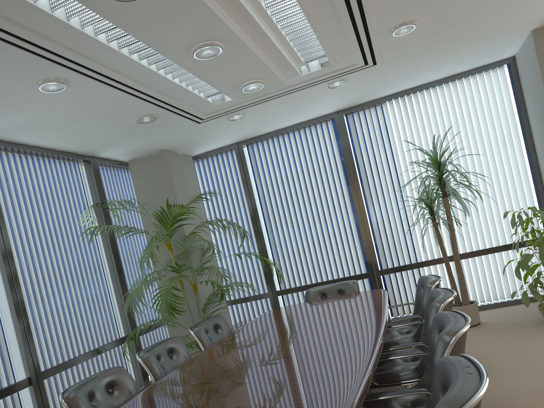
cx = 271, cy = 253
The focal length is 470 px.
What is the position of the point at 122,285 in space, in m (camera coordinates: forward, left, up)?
(5.86, 1.86, -0.40)

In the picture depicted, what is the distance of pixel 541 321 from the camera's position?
5.02m

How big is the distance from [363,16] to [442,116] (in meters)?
2.90

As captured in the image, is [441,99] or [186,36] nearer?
[186,36]

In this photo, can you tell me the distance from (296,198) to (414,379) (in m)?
4.10

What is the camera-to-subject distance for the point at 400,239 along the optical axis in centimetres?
647

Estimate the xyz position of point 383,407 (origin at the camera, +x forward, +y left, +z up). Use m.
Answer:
(2.69, -0.64, -0.88)

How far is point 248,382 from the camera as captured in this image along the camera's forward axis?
2548 millimetres

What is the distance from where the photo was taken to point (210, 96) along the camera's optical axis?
4.73m

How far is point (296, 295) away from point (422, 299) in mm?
3141

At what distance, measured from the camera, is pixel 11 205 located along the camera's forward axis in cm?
468

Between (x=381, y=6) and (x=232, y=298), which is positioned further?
(x=232, y=298)

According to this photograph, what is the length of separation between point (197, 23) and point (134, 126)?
8.11ft

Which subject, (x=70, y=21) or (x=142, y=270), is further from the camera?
(x=142, y=270)

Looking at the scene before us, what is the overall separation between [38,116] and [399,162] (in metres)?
4.38

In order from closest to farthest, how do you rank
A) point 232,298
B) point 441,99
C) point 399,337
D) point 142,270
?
point 399,337
point 142,270
point 441,99
point 232,298

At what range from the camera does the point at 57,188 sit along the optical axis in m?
5.34

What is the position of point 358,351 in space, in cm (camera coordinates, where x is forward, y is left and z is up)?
(266, -49, -56)

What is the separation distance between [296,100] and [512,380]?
3.69 meters

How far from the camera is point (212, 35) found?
3020 millimetres

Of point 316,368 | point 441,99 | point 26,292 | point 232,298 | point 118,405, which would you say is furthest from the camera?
point 232,298

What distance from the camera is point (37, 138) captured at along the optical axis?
15.5ft

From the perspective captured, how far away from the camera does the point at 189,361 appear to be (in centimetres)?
349
